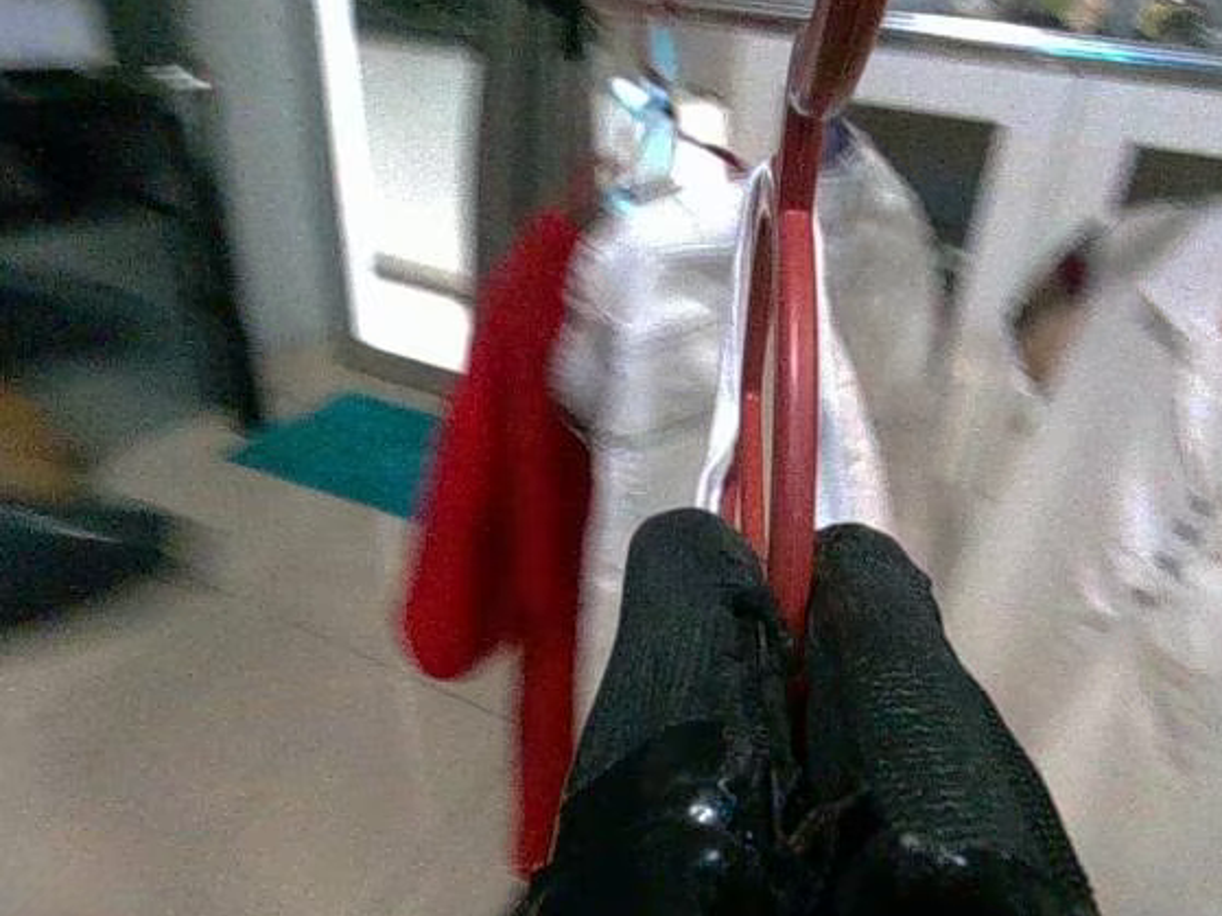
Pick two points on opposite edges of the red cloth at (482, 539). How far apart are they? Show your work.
Actual span: about 9.4 cm
Edges: (421, 535), (580, 546)
Apparent span = sqrt((580 - 421)^2 + (546 - 535)^2) = 159 px
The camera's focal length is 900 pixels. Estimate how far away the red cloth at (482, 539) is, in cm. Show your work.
Distance = focal length * actual span / apparent span = 900 * 9.4 / 159 = 53.2 cm
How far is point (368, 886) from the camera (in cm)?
91.8
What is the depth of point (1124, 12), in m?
1.044
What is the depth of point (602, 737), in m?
0.066
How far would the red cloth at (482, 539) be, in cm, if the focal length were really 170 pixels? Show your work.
Distance = focal length * actual span / apparent span = 170 * 9.4 / 159 = 10.1 cm
